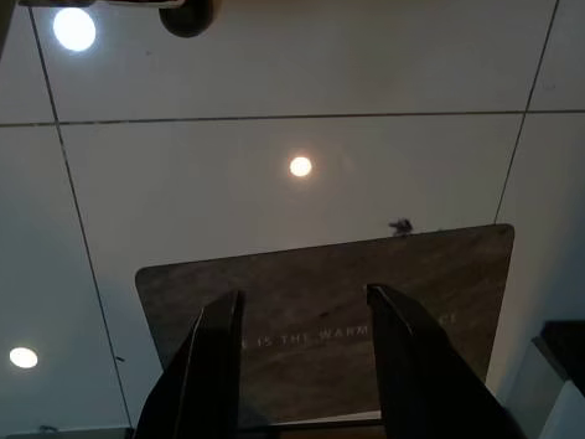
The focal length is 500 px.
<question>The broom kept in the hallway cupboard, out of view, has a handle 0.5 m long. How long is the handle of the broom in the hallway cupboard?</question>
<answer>0.5 m</answer>
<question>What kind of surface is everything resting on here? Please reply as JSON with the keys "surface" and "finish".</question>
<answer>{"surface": "tiled floor", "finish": "glossy"}</answer>
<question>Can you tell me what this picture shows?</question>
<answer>Two dark gripper fingers reach over a dark mat with pale lettering, which lies on a glossy tiled floor that reflects several round lights.</answer>
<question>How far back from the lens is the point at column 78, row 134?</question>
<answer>roughly 61.5 cm</answer>
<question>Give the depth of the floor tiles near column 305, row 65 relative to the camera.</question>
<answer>roughly 59.5 cm</answer>
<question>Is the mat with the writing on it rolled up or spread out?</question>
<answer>Spread out flat</answer>
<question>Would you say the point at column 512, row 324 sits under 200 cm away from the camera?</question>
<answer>yes</answer>
